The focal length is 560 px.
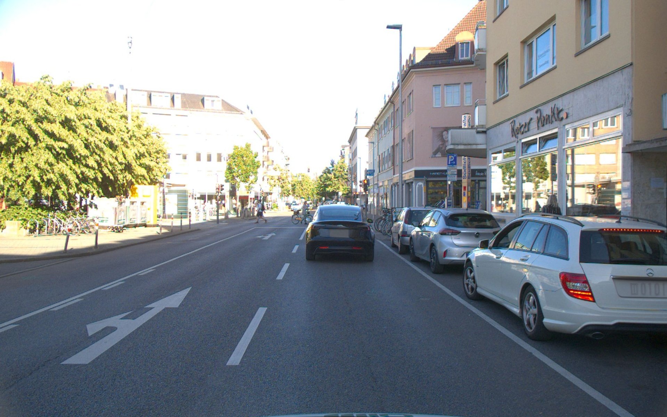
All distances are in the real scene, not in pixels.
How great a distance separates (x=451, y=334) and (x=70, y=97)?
25.0 metres

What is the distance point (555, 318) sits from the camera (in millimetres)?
6120

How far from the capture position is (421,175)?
42.3 meters

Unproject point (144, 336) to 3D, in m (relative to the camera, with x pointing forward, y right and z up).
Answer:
(6.46, -2.24, -1.44)

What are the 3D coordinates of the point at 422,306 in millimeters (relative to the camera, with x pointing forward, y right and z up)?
(8584, 1275, -1480)

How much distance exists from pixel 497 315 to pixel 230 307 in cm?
386

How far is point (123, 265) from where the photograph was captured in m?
14.4

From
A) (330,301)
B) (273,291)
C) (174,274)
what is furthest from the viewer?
(174,274)

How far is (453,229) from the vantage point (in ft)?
40.7

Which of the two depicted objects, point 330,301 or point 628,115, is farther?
point 628,115

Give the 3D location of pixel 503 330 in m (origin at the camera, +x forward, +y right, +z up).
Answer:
(7.00, 2.05, -1.49)

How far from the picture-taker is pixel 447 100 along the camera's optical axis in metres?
42.2

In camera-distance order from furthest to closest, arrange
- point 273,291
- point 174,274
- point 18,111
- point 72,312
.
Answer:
point 18,111 → point 174,274 → point 273,291 → point 72,312

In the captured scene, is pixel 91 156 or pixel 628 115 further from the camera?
pixel 91 156

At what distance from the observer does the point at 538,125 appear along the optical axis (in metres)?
18.1

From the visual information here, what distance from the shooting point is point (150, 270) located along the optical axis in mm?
12898

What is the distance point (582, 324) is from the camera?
577cm

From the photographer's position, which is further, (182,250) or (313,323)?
(182,250)

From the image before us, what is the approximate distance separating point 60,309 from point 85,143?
21.1 metres

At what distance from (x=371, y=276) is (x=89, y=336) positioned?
6607 millimetres

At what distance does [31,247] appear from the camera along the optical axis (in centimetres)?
1966

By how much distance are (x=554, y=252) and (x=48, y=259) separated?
1463 centimetres

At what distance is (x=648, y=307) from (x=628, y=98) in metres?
8.63
